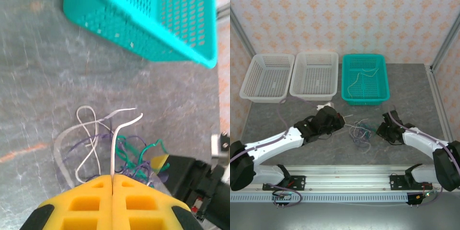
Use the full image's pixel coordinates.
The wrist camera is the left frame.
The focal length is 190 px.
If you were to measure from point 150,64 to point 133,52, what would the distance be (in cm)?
5.5

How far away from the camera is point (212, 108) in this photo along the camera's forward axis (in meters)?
0.54

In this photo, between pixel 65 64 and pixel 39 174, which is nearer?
pixel 39 174

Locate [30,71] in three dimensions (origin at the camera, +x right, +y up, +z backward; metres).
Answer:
(-0.097, 0.050, -0.212)

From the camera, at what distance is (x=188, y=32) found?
33.6 cm

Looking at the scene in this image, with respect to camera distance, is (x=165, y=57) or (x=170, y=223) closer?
(x=170, y=223)

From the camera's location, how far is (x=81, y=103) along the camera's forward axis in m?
0.26

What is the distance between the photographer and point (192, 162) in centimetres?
26.0

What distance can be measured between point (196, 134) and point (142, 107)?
205 millimetres

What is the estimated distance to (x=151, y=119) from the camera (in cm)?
35.2

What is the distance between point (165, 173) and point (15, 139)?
199mm

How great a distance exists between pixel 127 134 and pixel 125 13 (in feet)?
0.60

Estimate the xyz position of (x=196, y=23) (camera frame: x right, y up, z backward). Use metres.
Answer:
(0.142, 0.159, -0.330)

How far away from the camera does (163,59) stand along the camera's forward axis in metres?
0.32

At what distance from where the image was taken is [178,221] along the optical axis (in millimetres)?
56

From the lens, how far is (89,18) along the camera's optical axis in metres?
0.22

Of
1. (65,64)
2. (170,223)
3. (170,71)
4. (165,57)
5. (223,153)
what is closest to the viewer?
(170,223)
